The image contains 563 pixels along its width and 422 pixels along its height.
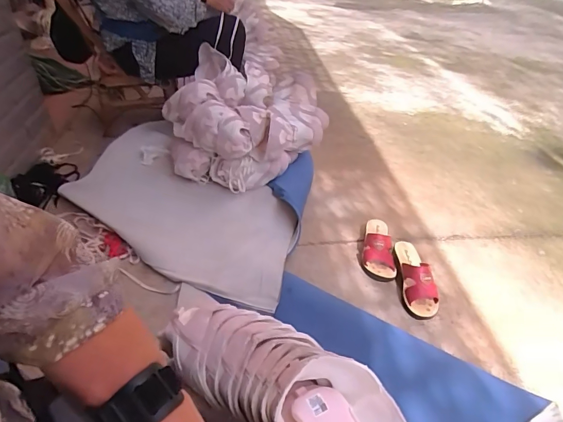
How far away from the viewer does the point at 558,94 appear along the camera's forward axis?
82.55 inches

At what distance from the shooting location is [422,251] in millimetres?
1143

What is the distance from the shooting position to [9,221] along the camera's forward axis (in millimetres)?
260

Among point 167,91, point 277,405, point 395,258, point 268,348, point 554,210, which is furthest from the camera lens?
point 167,91

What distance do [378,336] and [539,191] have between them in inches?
37.80

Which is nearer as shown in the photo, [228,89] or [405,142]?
[228,89]

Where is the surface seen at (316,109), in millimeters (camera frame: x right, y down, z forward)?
(115, -335, 1282)

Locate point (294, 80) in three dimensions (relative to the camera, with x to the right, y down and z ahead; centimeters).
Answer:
(4.4, -42.8, 127.7)

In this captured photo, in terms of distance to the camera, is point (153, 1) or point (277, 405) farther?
point (153, 1)

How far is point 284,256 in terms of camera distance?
1034 millimetres

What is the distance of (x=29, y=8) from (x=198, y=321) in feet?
8.424

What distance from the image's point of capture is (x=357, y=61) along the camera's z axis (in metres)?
2.454

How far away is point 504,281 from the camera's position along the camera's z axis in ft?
3.412

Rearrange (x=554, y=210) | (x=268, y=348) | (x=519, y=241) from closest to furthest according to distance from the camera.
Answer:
(x=268, y=348)
(x=519, y=241)
(x=554, y=210)

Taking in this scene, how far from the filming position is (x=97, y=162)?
1368 mm

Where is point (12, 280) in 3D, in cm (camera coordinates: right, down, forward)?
(-18.0, 4.7, 25.9)

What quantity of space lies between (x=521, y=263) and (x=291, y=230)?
2.140 ft

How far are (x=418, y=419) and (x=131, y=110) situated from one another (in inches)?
55.52

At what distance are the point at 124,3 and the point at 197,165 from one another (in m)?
0.567

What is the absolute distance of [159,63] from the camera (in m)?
1.374

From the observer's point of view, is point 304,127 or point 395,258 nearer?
point 395,258

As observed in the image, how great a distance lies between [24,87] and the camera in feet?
4.202

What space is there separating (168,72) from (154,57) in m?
0.075
